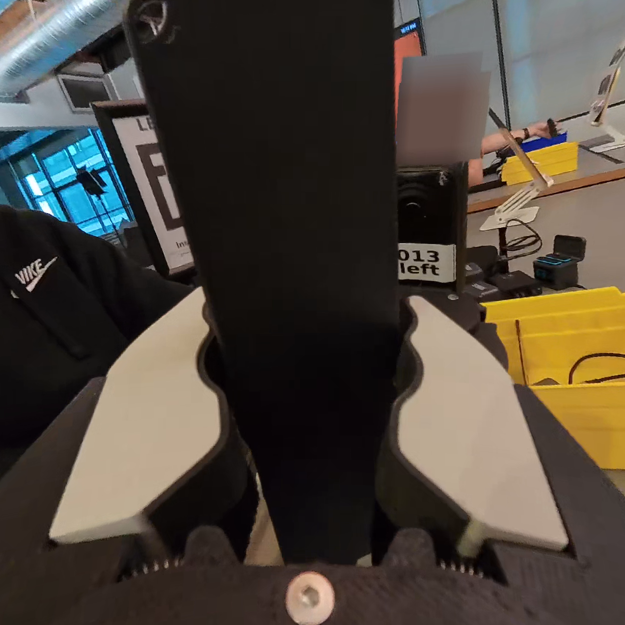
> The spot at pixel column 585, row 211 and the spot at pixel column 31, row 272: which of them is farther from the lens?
The spot at pixel column 585, row 211.
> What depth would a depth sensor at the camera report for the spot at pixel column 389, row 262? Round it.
9 centimeters.
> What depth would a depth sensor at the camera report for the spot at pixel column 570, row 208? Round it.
131 centimeters.
